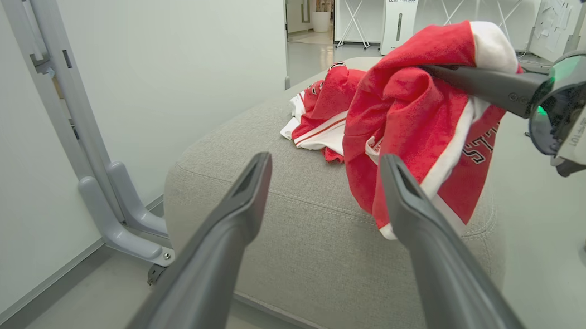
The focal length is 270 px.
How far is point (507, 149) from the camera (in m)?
1.113
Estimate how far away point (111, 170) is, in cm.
59.2
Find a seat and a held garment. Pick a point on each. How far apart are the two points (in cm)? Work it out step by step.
Seat: at (295, 223), depth ≈ 35.4 cm
Held garment: at (419, 122), depth ≈ 17.3 cm
Difference in the image plane ≈ 14.6 cm
Depth difference = 35.4 − 17.3 = 18.1 cm
Total distance = √(difference in the image plane² + depth difference²) = √(14.6² + 18.1²) = 23.3 cm
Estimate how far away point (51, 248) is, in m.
0.507
